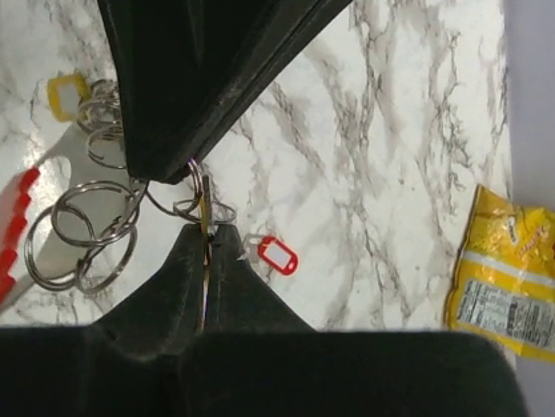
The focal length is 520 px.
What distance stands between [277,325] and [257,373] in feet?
0.158

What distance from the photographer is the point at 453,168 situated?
0.587 m

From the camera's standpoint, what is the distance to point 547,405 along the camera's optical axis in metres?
0.719

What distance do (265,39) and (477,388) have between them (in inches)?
3.52

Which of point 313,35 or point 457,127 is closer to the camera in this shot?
point 313,35

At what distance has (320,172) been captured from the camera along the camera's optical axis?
483 millimetres

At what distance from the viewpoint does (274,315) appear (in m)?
0.086

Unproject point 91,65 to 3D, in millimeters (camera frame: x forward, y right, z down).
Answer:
(349, -130, -99)

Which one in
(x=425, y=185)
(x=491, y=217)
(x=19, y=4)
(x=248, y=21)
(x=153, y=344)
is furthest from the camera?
(x=491, y=217)

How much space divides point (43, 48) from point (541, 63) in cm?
51.8

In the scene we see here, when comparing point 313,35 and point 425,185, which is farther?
point 425,185

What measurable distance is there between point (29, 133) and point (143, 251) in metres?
0.122

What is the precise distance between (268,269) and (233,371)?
439 millimetres

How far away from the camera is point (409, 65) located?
20.53 inches

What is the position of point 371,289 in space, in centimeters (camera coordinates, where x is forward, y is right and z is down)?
(55.0, 9.5, 8.2)

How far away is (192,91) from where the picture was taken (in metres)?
0.119

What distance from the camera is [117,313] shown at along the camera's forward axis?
84 millimetres

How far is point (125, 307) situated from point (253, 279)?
2.6 centimetres

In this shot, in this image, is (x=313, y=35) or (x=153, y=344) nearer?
(x=153, y=344)

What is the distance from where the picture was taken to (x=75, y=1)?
335mm

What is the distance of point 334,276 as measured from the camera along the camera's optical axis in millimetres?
518

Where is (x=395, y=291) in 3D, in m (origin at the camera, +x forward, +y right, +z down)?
(0.570, 0.124, 0.086)

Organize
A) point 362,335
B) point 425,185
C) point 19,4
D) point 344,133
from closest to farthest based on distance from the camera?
1. point 362,335
2. point 19,4
3. point 344,133
4. point 425,185
